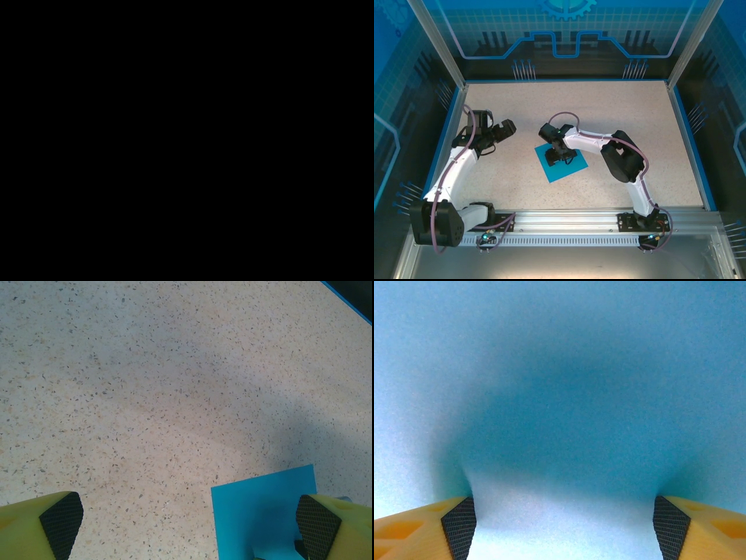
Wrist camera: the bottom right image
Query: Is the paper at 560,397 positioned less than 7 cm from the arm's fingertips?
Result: yes
